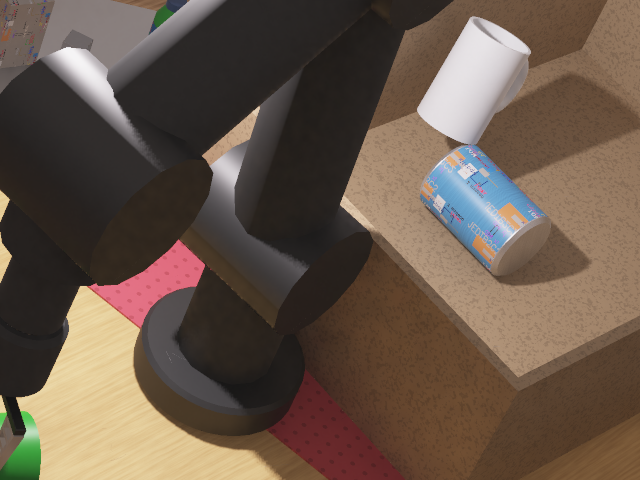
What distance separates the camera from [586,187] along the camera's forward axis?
89.39 inches

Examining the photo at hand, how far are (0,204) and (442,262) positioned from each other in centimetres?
41.6

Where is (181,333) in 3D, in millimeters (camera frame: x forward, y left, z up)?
(1898, 115, -78)

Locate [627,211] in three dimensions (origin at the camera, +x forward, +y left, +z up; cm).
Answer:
(226.5, -30.5, 2.8)

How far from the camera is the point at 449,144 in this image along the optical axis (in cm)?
224.9

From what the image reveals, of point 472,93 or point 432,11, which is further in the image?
point 472,93

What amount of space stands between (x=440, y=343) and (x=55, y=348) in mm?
382

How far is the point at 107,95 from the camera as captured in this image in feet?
4.875

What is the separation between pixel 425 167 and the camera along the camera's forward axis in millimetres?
2213

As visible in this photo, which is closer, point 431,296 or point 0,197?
point 431,296

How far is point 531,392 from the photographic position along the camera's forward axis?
1.818 meters

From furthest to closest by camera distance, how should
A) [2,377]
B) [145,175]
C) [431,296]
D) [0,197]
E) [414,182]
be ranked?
[414,182] > [0,197] > [431,296] > [2,377] > [145,175]

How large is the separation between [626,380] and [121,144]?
0.669 meters

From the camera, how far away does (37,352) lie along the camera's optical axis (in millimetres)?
1573

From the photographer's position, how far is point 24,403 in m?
1.854

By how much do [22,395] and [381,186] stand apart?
65.3 cm

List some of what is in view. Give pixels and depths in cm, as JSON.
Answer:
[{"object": "can", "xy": [485, 209], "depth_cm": 209.9}]

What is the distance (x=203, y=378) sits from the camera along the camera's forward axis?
6.181 ft
